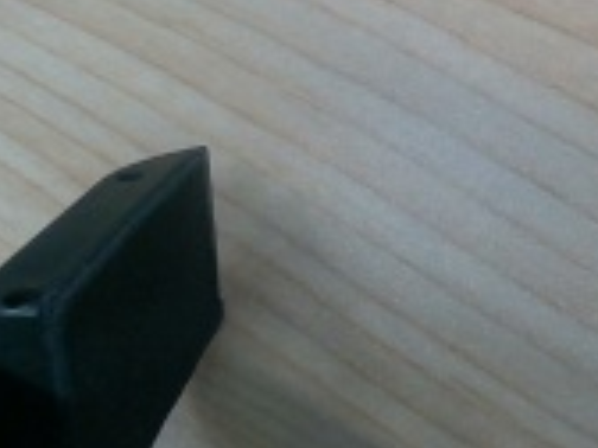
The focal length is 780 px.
1. Please verify whether the lens is less than 20 centimetres from the spot at [40, 129]. True or false?
True
2. Range to the spot at [407, 48]? A rough figure will do. Write numbers in words.
Twelve centimetres
3. Give me the depth of the spot at [129, 12]. A rough figure will do. Write numbers in words.
Thirteen centimetres
4. please estimate depth for the spot at [439, 129]
A rough figure will do. Write numbers in words.
Eleven centimetres
5. Compute the depth of the spot at [407, 236] in camera coordinates. A rough figure will do. Write numbers in words.
Eleven centimetres
6. I want to know how far the spot at [539, 332] is from the camera. A rough figure will do. Write numbers in words.
Ten centimetres
7. I'd like the distance from the camera to the spot at [151, 403]. A rough figure will do. Write numbers in words.
Eight centimetres
